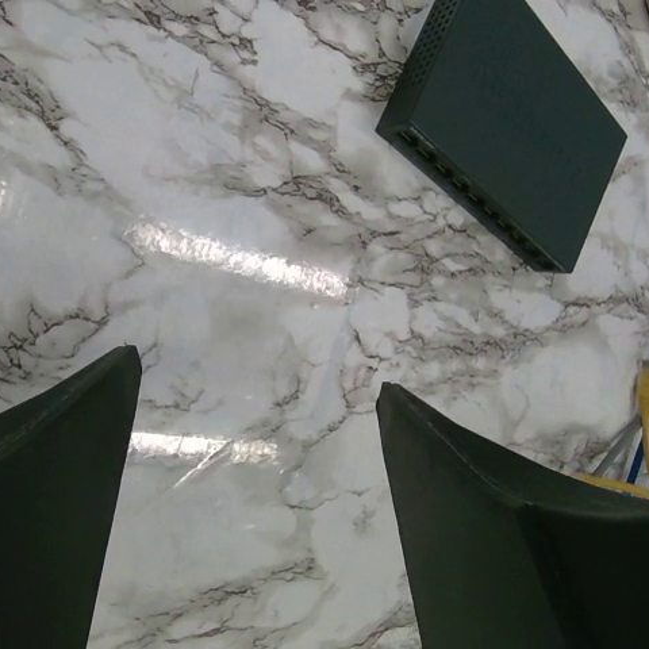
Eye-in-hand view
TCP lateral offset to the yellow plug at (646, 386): right: 0.307 m
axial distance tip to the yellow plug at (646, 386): 0.157 m
